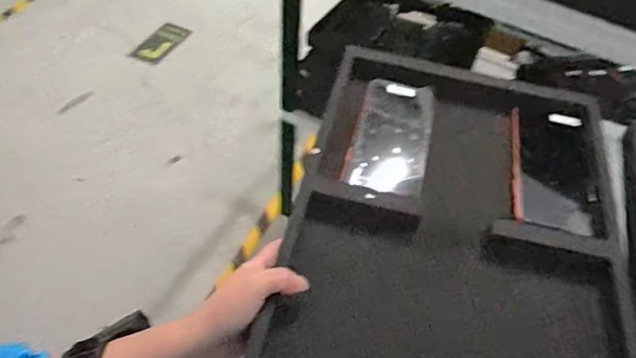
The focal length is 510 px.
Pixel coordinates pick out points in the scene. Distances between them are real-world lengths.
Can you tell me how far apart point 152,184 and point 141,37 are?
0.85 metres

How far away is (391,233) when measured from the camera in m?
0.47

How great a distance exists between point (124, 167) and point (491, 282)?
5.299 ft

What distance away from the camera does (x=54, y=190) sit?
172.2 centimetres

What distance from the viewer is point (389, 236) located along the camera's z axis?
1.555 ft

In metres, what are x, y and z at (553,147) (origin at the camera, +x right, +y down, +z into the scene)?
(0.262, -0.035, 0.563)

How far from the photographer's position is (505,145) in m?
0.55

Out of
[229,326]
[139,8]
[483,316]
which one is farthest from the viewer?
[139,8]

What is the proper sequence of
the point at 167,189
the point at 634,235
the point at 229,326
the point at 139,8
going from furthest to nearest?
the point at 139,8
the point at 167,189
the point at 634,235
the point at 229,326

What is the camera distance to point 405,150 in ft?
1.75

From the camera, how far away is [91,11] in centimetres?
229.8

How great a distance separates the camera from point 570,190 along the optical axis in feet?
1.71

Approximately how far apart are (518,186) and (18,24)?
7.587 feet

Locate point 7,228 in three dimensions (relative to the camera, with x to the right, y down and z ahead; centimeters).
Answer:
(-98.6, 15.7, 160.7)

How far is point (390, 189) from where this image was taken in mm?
491

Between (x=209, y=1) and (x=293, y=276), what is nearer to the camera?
(x=293, y=276)

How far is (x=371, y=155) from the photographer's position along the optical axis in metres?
0.52

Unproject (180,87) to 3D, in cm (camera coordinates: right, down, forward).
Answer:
(-57.1, -38.2, 210.9)

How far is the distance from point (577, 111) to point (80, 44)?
2.14m

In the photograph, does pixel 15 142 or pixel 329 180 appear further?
pixel 15 142

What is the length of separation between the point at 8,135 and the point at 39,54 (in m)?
0.45

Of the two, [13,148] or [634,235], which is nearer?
[634,235]

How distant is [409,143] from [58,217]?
1.49m
